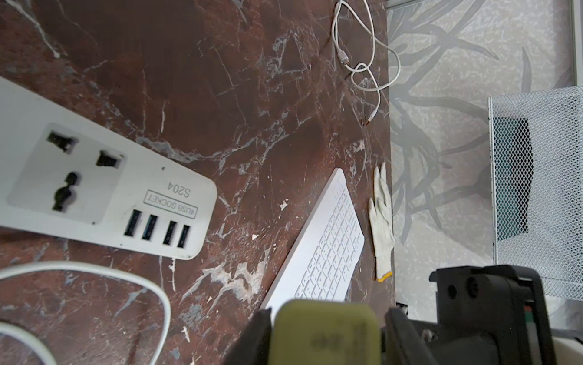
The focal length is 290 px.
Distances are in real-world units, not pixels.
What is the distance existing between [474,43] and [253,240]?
65.5 cm

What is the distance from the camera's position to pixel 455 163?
2.124 ft

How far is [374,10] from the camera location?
555 mm

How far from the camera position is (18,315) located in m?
0.157

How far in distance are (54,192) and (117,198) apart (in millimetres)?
25

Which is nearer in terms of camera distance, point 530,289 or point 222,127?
point 530,289

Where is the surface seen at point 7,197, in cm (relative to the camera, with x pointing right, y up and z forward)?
(-10.7, -0.4, 12.7)

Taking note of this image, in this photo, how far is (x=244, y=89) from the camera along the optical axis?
268 millimetres

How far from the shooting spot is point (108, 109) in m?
0.181

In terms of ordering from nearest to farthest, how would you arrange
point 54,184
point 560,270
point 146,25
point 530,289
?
1. point 530,289
2. point 54,184
3. point 146,25
4. point 560,270

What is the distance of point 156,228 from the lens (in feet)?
0.573

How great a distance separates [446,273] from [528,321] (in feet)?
0.145

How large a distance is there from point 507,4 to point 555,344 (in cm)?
72.3

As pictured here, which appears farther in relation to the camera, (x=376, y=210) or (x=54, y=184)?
(x=376, y=210)

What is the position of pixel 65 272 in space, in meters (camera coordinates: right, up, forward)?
(-0.114, -0.042, 0.170)

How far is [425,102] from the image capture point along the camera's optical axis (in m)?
0.674

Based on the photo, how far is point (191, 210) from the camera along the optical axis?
0.628ft
